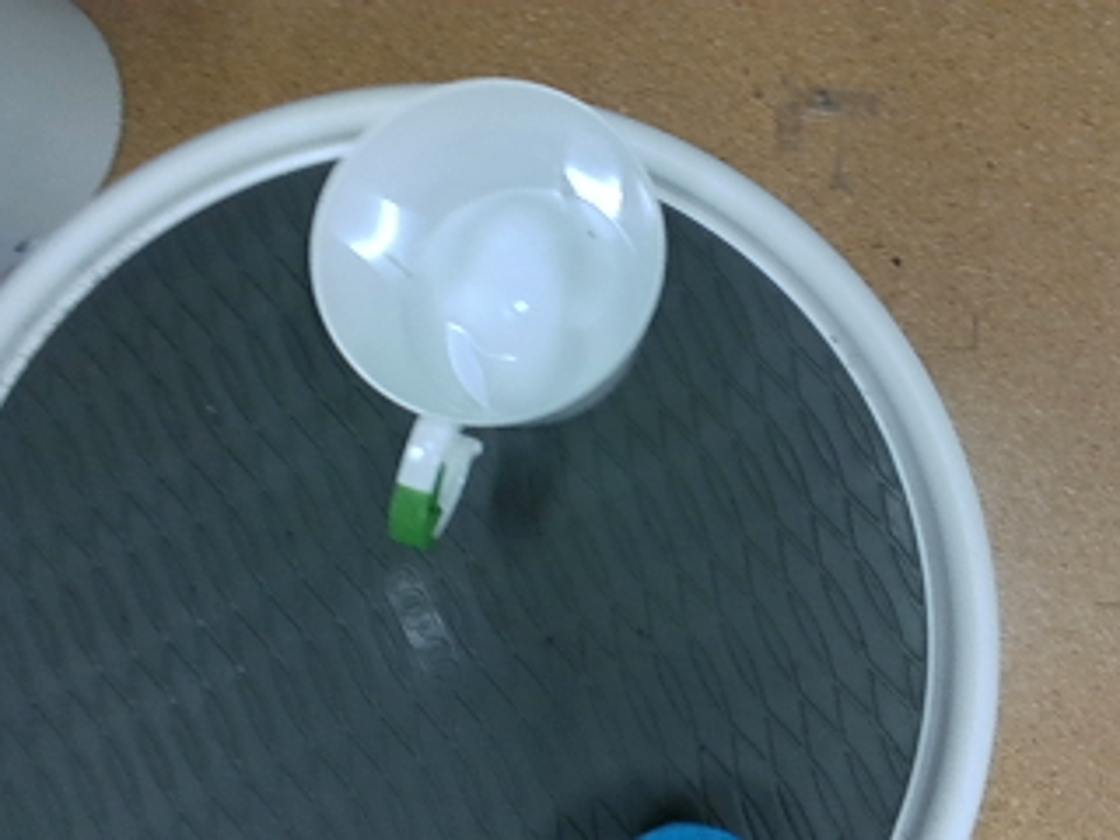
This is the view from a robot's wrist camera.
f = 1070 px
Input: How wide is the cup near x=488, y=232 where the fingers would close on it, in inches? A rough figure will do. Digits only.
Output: 3
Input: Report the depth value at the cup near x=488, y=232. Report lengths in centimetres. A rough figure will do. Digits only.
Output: 27
